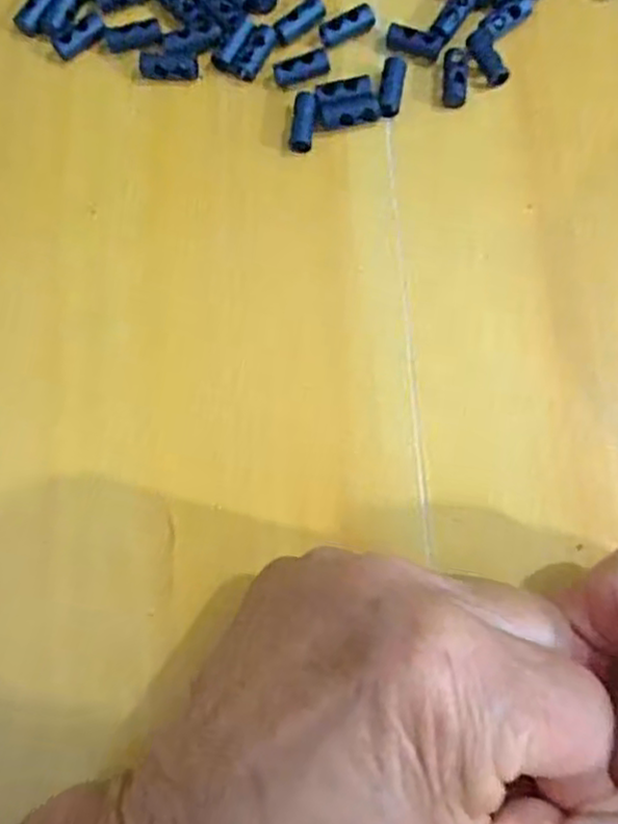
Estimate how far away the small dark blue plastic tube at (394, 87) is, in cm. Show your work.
Endpoints: (396, 56), (386, 118)
Physical size ~ 2.0 cm
Apparent size = sqrt((396 - 386)**2 + (118 - 56)**2) = 63 px
Focal length ~ 730 px
Depth = focal length * physical size / apparent size = 730 * 2.0 / 63 = 23.2 cm
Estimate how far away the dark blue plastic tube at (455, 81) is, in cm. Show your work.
Endpoints: (457, 46), (453, 108)
Physical size ~ 2.0 cm
Apparent size = sqrt((457 - 453)**2 + (108 - 46)**2) = 62 px
Depth = focal length * physical size / apparent size = 730 * 2.0 / 62 = 23.5 cm
